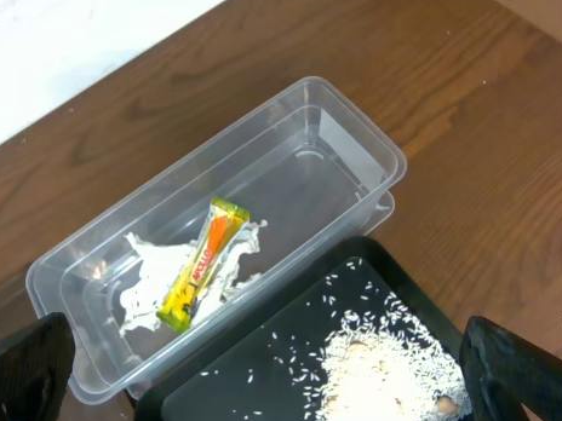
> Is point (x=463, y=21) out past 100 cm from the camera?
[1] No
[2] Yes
[1] No
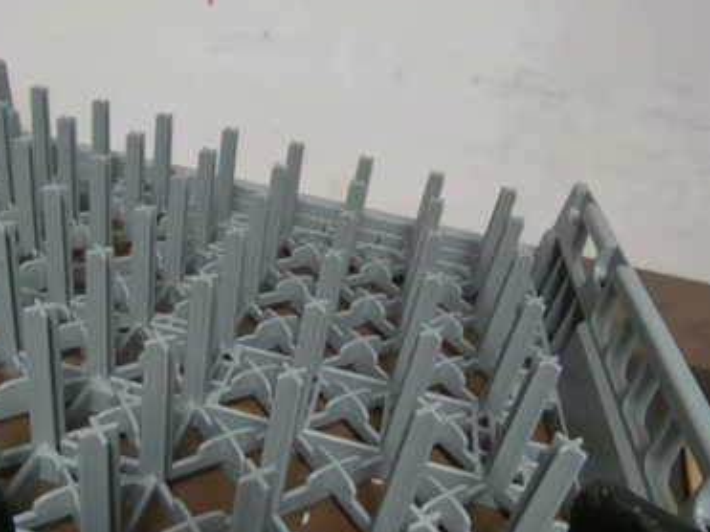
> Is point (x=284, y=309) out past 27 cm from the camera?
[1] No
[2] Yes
[2] Yes
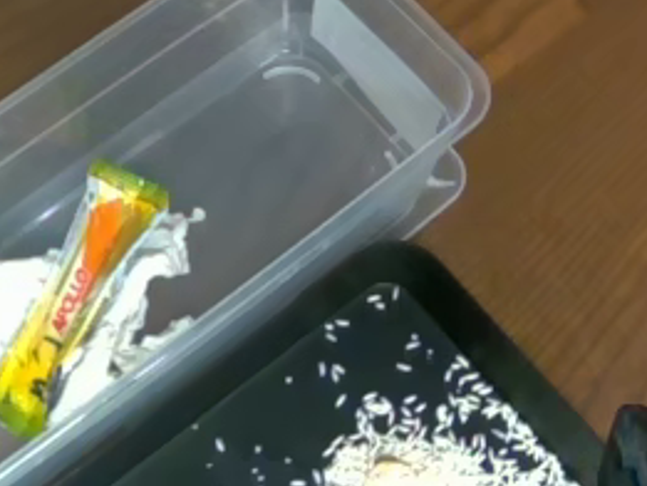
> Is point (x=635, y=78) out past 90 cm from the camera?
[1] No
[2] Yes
[1] No
